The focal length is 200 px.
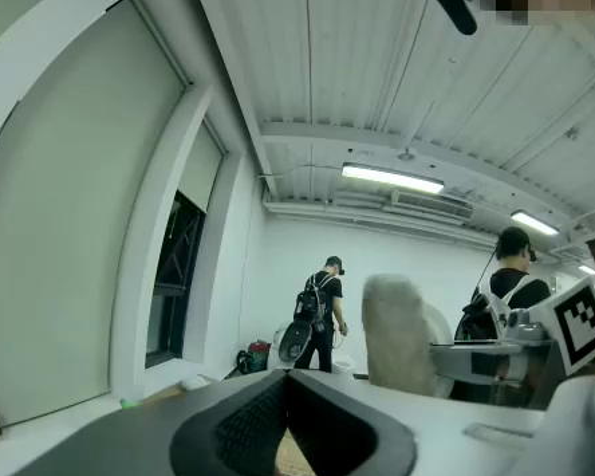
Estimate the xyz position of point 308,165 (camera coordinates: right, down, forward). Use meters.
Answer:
(0.148, -0.943, 2.619)

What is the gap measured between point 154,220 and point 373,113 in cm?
198.7

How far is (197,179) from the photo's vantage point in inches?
65.49

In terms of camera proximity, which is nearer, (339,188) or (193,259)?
(193,259)

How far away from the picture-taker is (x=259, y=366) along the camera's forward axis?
242.0 cm

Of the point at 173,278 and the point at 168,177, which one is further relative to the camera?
the point at 173,278

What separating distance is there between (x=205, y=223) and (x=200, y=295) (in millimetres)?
686

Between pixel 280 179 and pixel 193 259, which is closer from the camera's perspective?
pixel 193 259

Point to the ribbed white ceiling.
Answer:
(307, 43)

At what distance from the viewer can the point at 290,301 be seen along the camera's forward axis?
3022 millimetres

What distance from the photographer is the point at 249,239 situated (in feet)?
8.492

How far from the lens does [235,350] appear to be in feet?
7.585

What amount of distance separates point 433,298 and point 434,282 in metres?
0.284

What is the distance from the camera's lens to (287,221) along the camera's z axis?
3.376 metres

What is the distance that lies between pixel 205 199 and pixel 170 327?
4.137 feet

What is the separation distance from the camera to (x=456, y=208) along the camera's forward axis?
2.525 meters

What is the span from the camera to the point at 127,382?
71.0 centimetres

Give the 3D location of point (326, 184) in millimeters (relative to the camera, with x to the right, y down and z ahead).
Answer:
(421, -794, 2984)

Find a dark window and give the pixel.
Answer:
(174,284)
